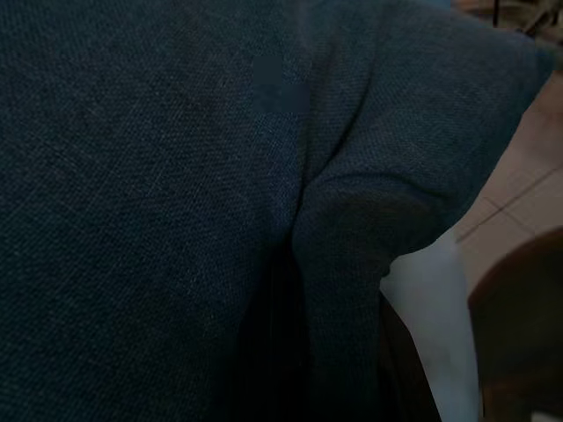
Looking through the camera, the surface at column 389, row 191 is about 0.077 m away.
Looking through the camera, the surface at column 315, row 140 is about 0.091 m away.
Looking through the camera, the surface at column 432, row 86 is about 0.091 m away.
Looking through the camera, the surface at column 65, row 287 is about 0.061 m away.
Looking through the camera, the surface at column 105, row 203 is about 0.065 m away.
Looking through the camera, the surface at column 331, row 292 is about 0.067 m away.
